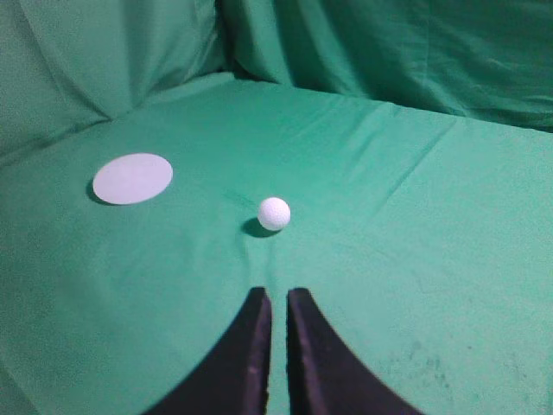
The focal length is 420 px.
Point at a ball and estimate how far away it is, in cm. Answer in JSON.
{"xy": [273, 215], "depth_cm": 50.3}
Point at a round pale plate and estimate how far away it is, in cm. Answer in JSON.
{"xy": [133, 177], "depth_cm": 66.2}
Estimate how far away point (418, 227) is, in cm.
49.7
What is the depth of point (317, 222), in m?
0.528
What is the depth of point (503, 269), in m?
0.432
